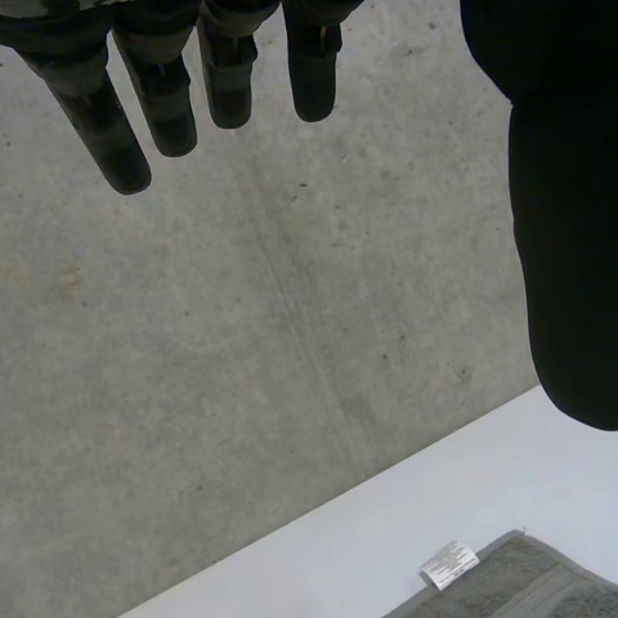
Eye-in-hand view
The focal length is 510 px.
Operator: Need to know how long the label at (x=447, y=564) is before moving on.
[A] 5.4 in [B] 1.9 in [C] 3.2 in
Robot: B
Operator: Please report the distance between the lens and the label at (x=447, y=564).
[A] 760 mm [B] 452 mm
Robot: B
